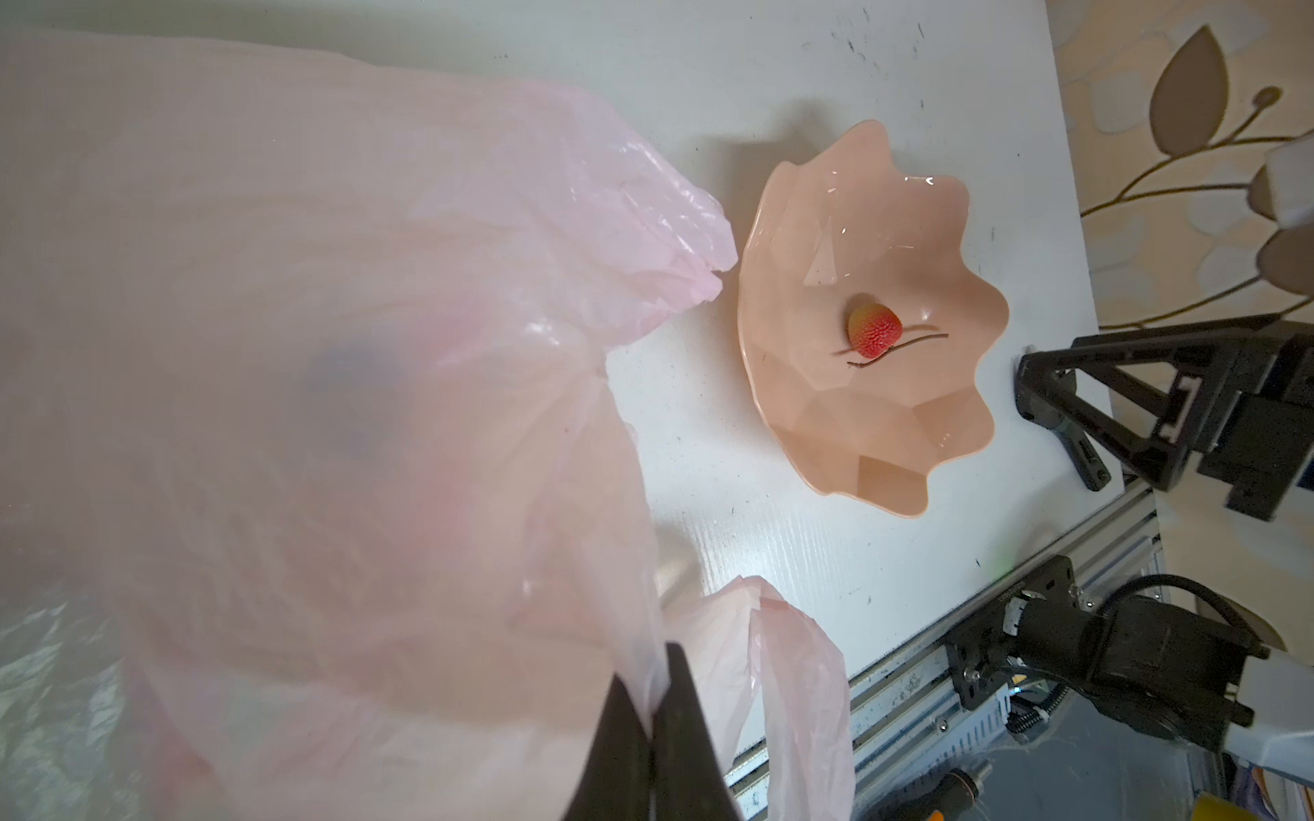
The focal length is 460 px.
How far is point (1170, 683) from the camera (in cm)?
32.9
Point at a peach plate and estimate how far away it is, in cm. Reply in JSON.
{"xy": [855, 237], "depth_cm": 37.1}
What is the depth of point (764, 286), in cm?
33.6
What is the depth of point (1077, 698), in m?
0.485
